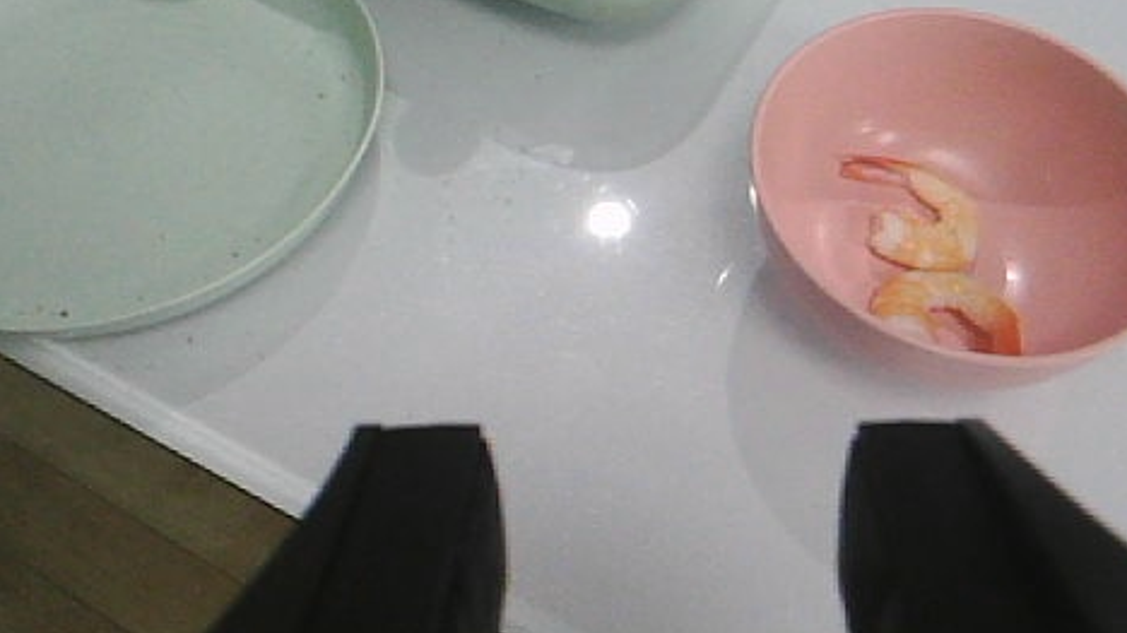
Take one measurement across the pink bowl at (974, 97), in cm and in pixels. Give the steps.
Physical span ≈ 13.1 cm
Edge pixels: (820, 36), (1121, 337)
Apparent span = √((1121 − 820)² + (337 − 36)²) = 426 px
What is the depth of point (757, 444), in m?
0.370
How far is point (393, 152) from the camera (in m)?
0.421
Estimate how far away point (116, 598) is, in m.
1.056
